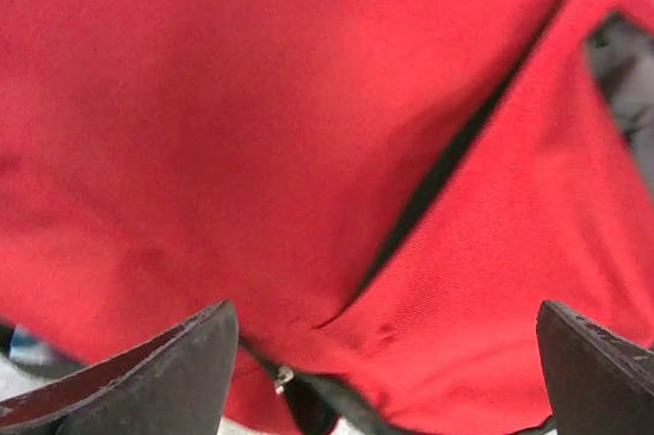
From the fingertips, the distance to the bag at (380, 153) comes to 3.6 inches.
